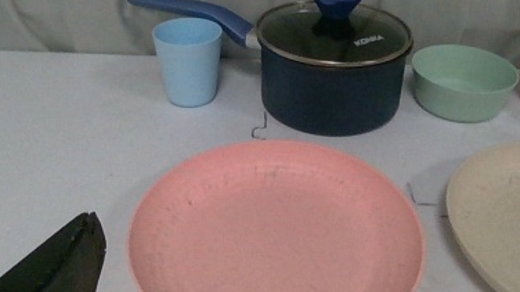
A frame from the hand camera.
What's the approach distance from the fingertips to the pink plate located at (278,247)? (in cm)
The approach-axis offset between the TCP and the pink plate located at (278,247) is 24.7 centimetres.
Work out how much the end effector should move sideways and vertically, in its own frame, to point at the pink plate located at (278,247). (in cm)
In the end effector's frame, pointing the fingers straight at the pink plate located at (278,247) calls for a shift of 0.1 centimetres to the right and 25.2 centimetres down.
